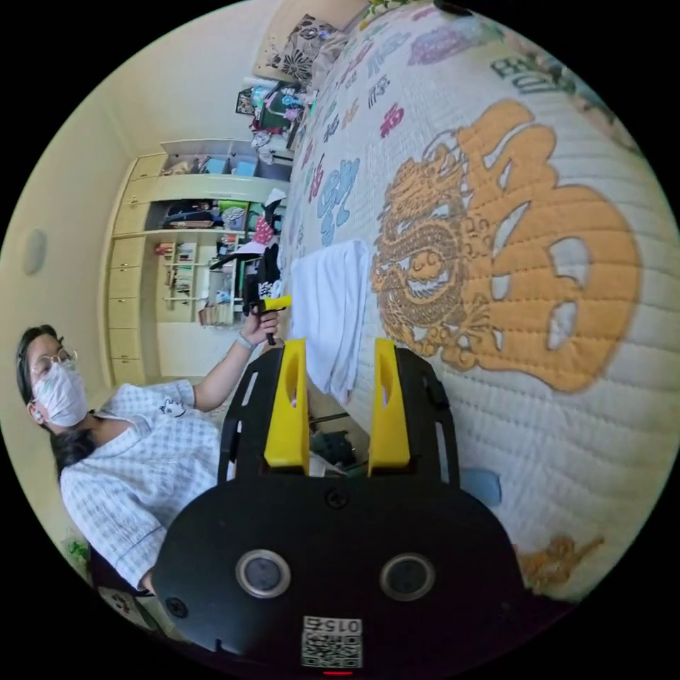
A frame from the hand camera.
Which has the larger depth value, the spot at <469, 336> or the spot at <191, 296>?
The spot at <191, 296>.
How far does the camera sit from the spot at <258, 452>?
2.4 inches.
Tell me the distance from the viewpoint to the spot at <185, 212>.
73.2 inches.
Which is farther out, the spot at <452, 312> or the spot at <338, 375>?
The spot at <338, 375>.
